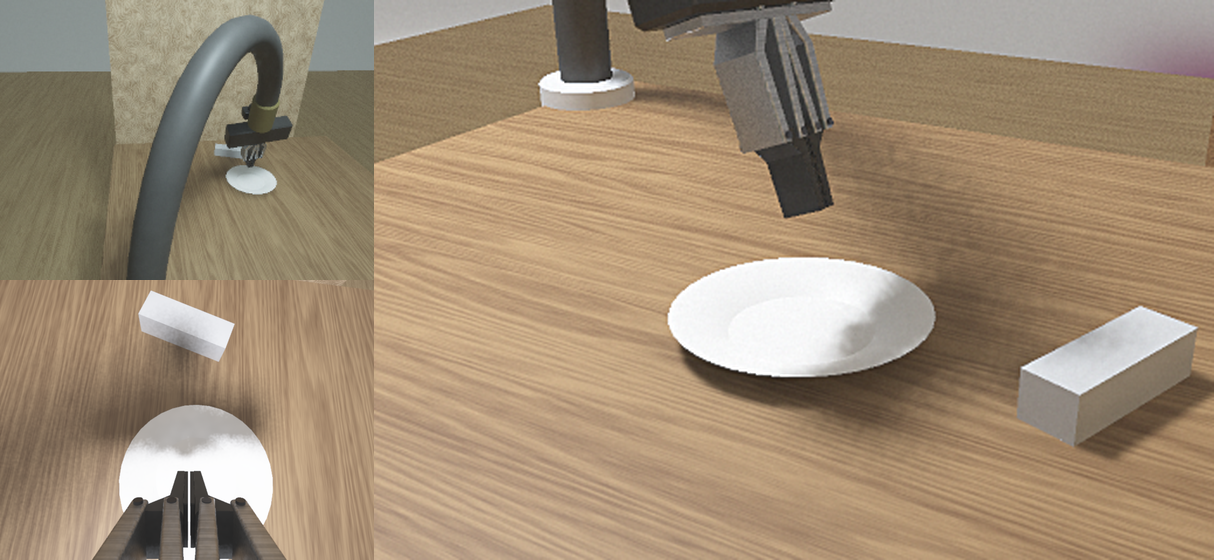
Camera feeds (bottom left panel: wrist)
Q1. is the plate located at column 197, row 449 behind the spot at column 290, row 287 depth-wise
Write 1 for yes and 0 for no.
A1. 0

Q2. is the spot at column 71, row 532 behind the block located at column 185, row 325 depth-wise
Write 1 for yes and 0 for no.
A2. 0

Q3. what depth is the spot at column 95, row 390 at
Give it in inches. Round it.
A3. It's 8 in away.

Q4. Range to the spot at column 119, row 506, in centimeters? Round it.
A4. I'd estimate 19 cm.

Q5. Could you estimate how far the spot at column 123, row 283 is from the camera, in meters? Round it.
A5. Somewhere near 0.24 m.

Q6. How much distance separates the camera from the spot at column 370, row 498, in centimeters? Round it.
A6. Around 21 cm.

